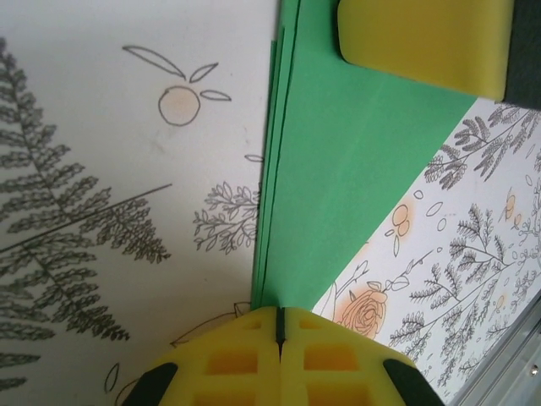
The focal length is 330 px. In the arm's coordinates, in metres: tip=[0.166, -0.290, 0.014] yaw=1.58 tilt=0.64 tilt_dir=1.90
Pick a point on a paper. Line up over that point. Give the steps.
Paper: pixel (355, 169)
Where the gripper would land: (274, 319)
Gap right in the image ≈ 0.028 m
Gap up in the image ≈ 0.041 m
Image right, in the arm's axes = (cos(yaw), sin(yaw)) = (cos(1.58), sin(1.58)) = (-0.009, 1.000)
Image up, in the arm's axes = (-sin(yaw), cos(yaw)) = (-1.000, -0.009)
Move = gap right × image right + gap up × image up = 0.028 × (-0.009, 1.000) + 0.041 × (-1.000, -0.009) = (-0.041, 0.028) m
Goal = tip + move = (0.166, -0.290) + (-0.041, 0.028) = (0.125, -0.262) m
Length of the move = √((-0.041)² + 0.028²) = 0.050 m
Lined up before moving (within 0.02 m)? 0.050 ≥ 0.02, so no
